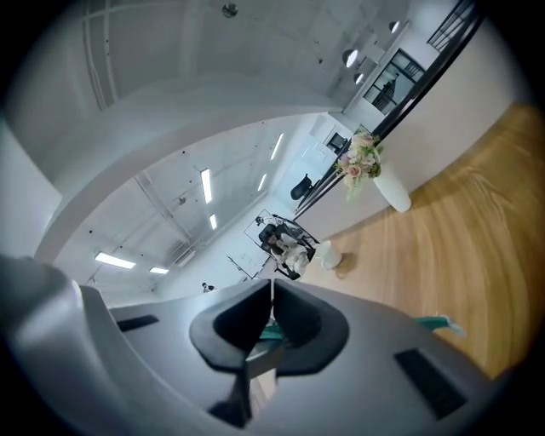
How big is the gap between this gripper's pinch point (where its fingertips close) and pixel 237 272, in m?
5.29

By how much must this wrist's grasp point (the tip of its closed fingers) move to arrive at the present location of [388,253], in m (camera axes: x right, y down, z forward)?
(0.363, 0.063, 0.200)

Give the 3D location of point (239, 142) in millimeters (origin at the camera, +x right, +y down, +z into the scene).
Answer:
(-995, -2208, 3513)

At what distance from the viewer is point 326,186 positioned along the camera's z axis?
62.6 centimetres

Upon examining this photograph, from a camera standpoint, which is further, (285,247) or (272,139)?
(272,139)

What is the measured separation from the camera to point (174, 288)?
157.35 inches

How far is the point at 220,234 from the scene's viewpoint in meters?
5.32

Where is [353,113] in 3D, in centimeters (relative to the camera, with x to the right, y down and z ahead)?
(318.5, -400.7, 374.5)

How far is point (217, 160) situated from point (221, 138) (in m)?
0.66

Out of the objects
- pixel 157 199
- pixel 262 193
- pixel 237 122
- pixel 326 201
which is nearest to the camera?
pixel 326 201

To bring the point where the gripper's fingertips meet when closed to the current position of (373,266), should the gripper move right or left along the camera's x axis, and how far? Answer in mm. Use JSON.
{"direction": "right", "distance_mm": 324}

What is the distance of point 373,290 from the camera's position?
0.880 ft

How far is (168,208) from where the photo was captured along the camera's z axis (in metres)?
2.91

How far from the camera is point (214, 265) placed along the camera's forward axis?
4.71 m

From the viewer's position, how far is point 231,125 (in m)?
1.22

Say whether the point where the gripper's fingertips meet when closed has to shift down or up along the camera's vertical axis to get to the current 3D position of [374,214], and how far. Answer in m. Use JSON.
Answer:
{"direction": "up", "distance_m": 0.060}

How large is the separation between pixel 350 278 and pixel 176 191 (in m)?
3.84

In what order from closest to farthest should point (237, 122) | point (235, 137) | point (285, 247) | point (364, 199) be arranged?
point (364, 199), point (237, 122), point (285, 247), point (235, 137)

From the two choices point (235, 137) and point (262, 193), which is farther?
point (262, 193)

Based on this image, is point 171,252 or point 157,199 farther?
point 171,252

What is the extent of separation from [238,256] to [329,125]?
588.4 centimetres

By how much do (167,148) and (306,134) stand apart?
4.69 meters

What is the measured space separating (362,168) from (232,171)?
4420 millimetres

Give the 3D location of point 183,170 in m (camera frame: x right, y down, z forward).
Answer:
(-2.176, -1.097, 2.676)

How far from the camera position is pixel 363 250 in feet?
1.39

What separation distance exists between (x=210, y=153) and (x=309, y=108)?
2642 mm

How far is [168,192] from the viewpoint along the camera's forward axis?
268.6 cm
